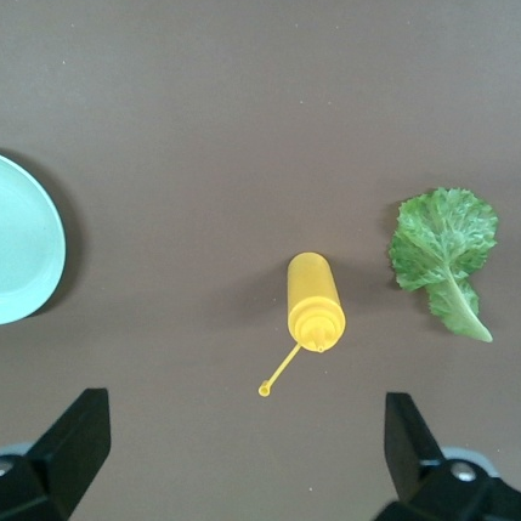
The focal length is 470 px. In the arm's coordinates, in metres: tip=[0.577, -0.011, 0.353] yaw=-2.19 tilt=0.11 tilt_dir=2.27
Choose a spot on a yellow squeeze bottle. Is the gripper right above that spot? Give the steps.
Yellow squeeze bottle: at (315, 301)
Where the gripper would land: (277, 214)
Error right in the image ≈ 0.034 m
Error up in the image ≈ -0.049 m
Image right, in the arm's axes = (cos(yaw), sin(yaw)) = (cos(-2.19), sin(-2.19)) = (-0.580, -0.814)
Image up, in the arm's axes = (-sin(yaw), cos(yaw)) = (0.814, -0.580)
Move = error right × image right + error up × image up = 0.034 × (-0.580, -0.814) + (-0.049) × (0.814, -0.580) = (-0.060, 0.001) m
Target = tip + move = (0.577, -0.011) + (-0.060, 0.001) = (0.517, -0.010) m
Distance to move = √((-0.060)² + 0.001²) = 0.060 m
Lined up (within 0.02 m)? 0.060 ≥ 0.02, so no
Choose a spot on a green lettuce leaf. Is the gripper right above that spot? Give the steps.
Green lettuce leaf: at (443, 247)
Where the gripper would land: (277, 214)
Error right in the image ≈ 0.174 m
Error up in the image ≈ -0.033 m
Image right, in the arm's axes = (cos(yaw), sin(yaw)) = (cos(-2.19), sin(-2.19)) = (-0.580, -0.814)
Image up, in the arm's axes = (-sin(yaw), cos(yaw)) = (0.814, -0.580)
Move = error right × image right + error up × image up = 0.174 × (-0.580, -0.814) + (-0.033) × (0.814, -0.580) = (-0.128, -0.122) m
Target = tip + move = (0.577, -0.011) + (-0.128, -0.122) = (0.449, -0.133) m
Distance to move = √((-0.128)² + (-0.122)²) = 0.177 m
Lined up (within 0.02 m)? 0.177 ≥ 0.02, so no
